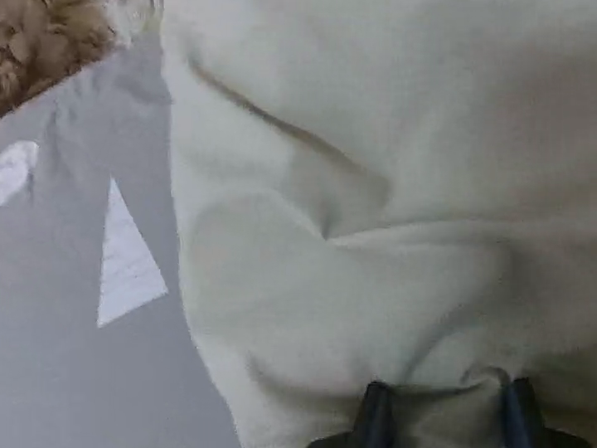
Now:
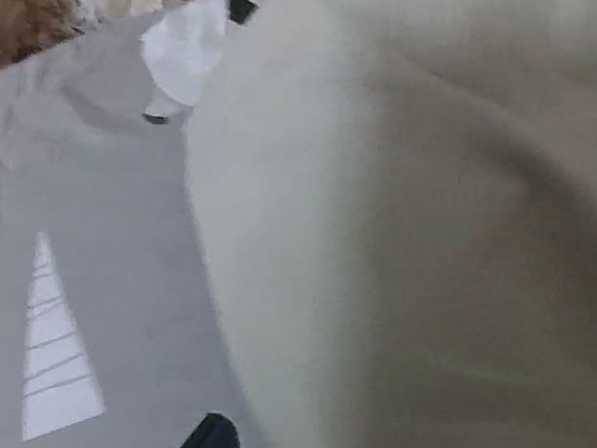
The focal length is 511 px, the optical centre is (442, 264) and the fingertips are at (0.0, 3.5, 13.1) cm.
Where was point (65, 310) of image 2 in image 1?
[133, 228]
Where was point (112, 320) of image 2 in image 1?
[171, 227]
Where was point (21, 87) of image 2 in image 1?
[79, 90]
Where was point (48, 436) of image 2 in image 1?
[120, 319]
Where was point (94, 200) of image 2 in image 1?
[152, 151]
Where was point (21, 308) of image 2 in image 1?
[98, 233]
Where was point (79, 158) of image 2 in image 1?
[137, 127]
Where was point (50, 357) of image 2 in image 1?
[122, 262]
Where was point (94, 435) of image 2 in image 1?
[160, 313]
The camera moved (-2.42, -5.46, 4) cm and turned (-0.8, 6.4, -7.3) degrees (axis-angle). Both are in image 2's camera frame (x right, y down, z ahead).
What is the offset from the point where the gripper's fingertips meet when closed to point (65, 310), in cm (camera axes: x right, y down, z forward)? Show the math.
In image 1: (133, 228)
Lens distortion: too large to triangulate
Depth: about 14.6 cm
Right of the camera: about -13.5 cm
Down from the camera: about 1.7 cm
From the fingertips = (right, down, depth) - fingertips = (-13.5, 1.7, 14.6) - (0.0, 3.5, 13.1) = (-13.5, -1.8, 1.5) cm
Is that point where the fingertips would close? no
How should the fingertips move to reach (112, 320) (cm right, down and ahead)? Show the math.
In image 1: (171, 227)
Lens distortion: too large to triangulate
Depth: about 14.7 cm
Right of the camera: about -11.3 cm
Down from the camera: about 1.9 cm
From the fingertips = (right, down, depth) - fingertips = (-11.3, 1.9, 14.7) - (0.0, 3.5, 13.1) = (-11.3, -1.6, 1.6) cm
Is that point where the fingertips would close? no
